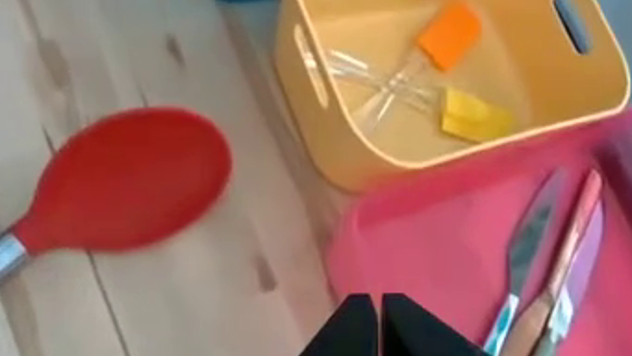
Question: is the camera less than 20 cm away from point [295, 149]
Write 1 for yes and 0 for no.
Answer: 0

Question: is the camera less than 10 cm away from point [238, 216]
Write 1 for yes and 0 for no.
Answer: 0

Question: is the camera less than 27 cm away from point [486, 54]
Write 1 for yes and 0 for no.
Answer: 0

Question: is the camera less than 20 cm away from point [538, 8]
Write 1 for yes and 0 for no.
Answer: 0

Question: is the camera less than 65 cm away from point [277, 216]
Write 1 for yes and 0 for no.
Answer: 1

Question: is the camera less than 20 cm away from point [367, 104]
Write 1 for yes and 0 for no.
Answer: 0

